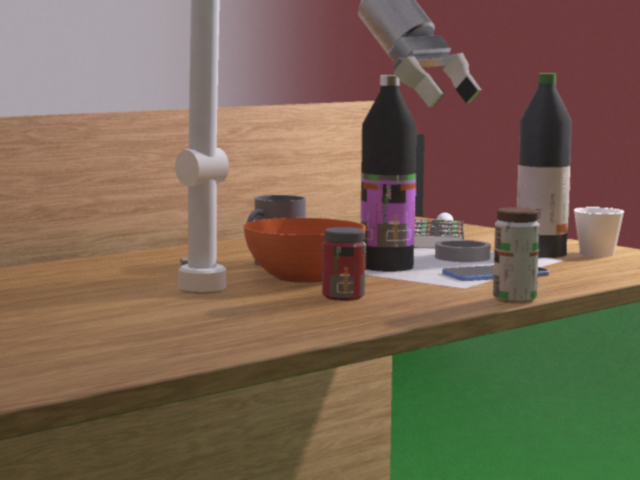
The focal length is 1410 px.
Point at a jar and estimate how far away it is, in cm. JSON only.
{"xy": [343, 264], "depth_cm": 200.4}
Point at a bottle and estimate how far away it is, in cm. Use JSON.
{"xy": [388, 180], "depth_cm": 223.2}
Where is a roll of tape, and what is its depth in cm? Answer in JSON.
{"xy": [462, 250], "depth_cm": 234.9}
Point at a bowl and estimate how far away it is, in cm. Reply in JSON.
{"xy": [291, 250], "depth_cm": 210.1}
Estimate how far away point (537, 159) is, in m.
2.38
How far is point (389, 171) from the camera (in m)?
2.23
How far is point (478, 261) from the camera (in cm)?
235.7
